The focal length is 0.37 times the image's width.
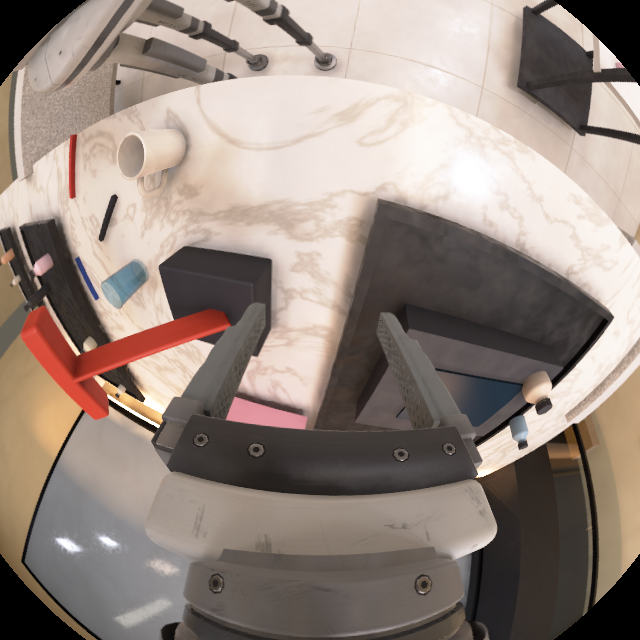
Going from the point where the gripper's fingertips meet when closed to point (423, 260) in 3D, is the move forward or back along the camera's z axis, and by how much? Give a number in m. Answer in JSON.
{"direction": "forward", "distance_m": 0.113}

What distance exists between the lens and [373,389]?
392 mm

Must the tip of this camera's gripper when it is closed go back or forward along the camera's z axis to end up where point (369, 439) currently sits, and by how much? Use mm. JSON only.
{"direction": "back", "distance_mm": 111}

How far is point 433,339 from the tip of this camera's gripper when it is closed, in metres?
0.19

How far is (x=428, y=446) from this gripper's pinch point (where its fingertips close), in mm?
122

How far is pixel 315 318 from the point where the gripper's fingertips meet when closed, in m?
0.27

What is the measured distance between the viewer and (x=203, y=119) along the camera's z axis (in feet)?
0.75

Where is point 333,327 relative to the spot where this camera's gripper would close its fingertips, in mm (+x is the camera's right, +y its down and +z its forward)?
(23, 15, 274)

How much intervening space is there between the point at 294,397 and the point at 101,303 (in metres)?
0.72

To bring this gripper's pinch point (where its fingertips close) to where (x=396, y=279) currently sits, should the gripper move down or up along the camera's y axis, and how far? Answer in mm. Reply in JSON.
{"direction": "up", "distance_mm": 53}

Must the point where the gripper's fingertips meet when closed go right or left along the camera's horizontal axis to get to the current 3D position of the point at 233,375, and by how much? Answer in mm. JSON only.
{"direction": "left", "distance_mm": 41}

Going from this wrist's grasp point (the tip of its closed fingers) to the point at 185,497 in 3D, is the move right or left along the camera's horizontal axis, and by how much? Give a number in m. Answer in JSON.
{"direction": "left", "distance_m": 0.031}

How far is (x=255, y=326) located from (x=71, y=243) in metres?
0.81

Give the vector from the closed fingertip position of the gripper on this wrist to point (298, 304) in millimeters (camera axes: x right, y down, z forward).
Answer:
(-40, -26, 254)

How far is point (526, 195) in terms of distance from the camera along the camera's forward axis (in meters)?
0.21

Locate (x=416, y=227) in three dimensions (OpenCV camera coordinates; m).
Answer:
(0.116, -0.111, 0.255)

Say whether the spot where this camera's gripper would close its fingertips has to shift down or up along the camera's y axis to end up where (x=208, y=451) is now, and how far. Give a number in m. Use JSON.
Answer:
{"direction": "down", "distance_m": 0.034}

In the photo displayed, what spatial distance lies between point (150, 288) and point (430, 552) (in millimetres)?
626

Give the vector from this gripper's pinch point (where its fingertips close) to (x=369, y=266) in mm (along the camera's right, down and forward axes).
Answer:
(59, -65, 117)

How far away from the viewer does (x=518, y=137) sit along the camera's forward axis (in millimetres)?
596
